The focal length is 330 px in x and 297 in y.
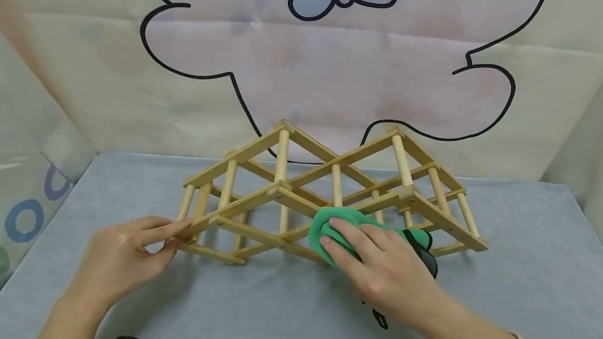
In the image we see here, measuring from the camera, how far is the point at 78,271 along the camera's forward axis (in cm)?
39.2

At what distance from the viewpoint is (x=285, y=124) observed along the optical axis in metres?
0.435

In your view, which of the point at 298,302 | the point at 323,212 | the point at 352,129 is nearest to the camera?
the point at 323,212

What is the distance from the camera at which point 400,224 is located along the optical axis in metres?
0.594

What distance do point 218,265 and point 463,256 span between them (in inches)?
16.60

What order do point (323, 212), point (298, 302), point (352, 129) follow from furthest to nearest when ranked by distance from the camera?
point (352, 129) → point (298, 302) → point (323, 212)

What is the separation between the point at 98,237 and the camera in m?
0.392

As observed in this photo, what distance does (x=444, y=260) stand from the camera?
0.558 m

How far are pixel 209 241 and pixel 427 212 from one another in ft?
1.204

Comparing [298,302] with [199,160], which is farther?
[199,160]

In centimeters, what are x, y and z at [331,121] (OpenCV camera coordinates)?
(6.0, -10.4, 64.8)

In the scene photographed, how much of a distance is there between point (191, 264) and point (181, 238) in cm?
8.9

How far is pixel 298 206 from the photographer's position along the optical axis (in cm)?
38.4

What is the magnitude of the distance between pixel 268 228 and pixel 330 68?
12.90 inches

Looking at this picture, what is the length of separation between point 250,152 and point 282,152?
8.7cm

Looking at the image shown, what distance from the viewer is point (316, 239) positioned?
0.385 m

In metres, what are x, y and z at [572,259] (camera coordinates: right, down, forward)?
(0.500, 0.183, 0.556)

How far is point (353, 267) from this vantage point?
1.096 feet

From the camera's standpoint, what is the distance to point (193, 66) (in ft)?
1.873

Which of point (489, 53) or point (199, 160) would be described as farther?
point (199, 160)

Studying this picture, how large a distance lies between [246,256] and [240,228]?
106 mm

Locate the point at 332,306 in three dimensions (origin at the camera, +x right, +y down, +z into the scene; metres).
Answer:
(0.048, 0.231, 0.496)
